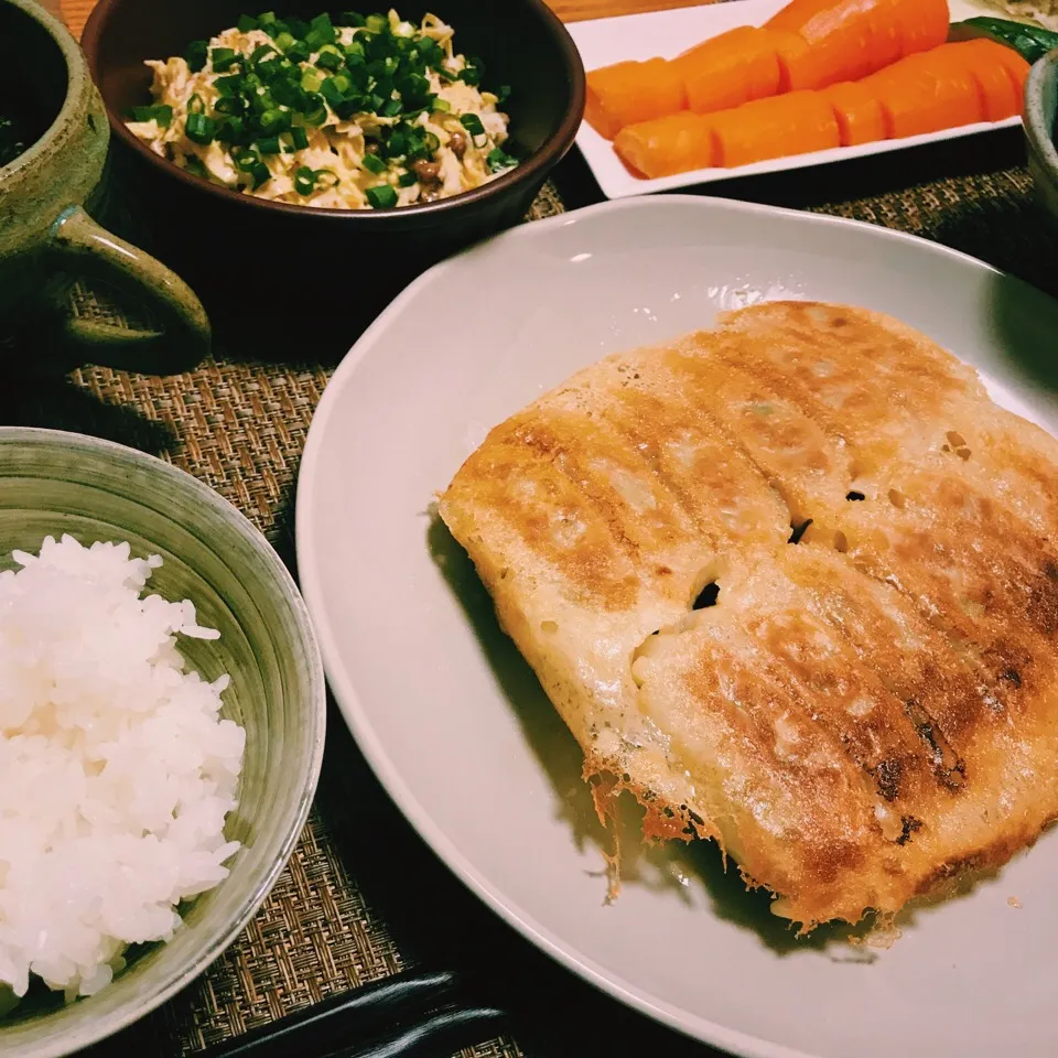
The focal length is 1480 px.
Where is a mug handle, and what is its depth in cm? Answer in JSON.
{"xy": [139, 281], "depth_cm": 38.4}
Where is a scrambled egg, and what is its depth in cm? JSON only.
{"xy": [338, 133], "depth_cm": 48.6}
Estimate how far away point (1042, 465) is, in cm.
45.0
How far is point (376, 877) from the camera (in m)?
0.383
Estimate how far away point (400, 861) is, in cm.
38.5
